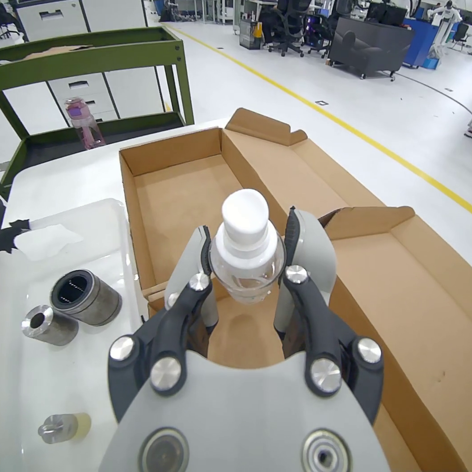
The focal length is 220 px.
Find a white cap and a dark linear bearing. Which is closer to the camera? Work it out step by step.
White cap: pixel (245, 250), depth ~ 8.7 cm
Dark linear bearing: pixel (86, 297), depth ~ 23.4 cm
Comparison: 8.7 < 23.4
Closer to the camera: white cap
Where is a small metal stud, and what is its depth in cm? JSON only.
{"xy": [59, 427], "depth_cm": 18.0}
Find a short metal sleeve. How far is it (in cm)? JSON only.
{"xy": [50, 324], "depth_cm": 23.4}
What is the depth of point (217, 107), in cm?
207.1
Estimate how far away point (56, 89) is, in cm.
138.7
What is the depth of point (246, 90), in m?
2.376
